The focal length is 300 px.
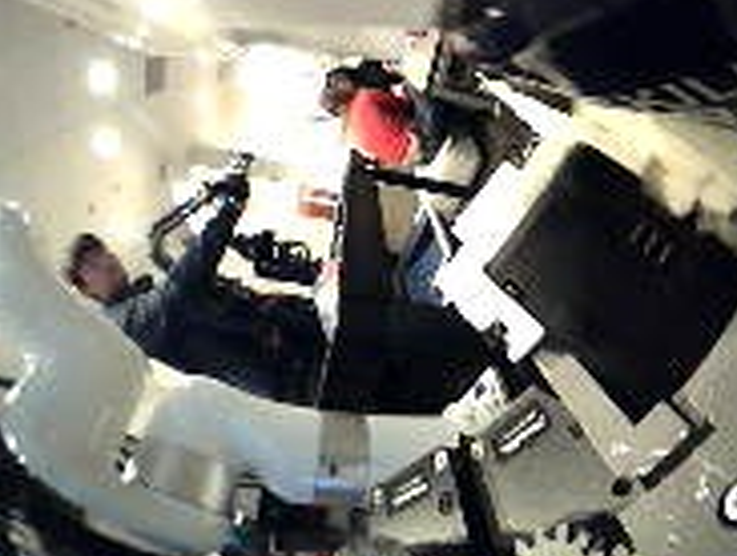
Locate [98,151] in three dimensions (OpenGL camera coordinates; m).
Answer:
(-3.579, 1.379, -2.927)

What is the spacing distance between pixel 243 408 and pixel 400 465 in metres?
0.149

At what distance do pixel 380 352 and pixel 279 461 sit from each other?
12.86 inches

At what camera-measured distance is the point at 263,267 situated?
1078mm

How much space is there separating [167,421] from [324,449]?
5.52 inches

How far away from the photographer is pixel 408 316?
1.764ft

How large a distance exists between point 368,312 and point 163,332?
2.064 ft

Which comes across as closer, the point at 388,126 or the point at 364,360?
the point at 364,360

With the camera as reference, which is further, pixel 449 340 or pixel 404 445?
pixel 449 340

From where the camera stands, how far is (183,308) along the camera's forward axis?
79.7 cm

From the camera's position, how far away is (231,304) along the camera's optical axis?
863 mm

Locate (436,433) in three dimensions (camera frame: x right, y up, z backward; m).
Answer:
(0.066, -0.158, -0.298)

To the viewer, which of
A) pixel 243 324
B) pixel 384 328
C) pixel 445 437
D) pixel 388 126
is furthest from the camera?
pixel 388 126

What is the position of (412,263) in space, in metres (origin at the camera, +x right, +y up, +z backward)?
(0.143, 0.042, -0.994)

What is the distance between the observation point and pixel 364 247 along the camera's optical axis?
66.4 centimetres

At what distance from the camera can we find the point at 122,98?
2.953 metres

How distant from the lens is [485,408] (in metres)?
0.303

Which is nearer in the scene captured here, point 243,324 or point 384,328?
point 384,328

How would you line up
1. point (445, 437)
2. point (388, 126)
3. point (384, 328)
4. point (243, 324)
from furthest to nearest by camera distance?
point (388, 126) > point (243, 324) > point (384, 328) > point (445, 437)

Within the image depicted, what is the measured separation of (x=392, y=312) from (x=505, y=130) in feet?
4.955

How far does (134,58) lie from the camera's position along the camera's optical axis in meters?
2.820

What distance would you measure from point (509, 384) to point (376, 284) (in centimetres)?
32.9

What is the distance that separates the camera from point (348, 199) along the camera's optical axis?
0.822 meters
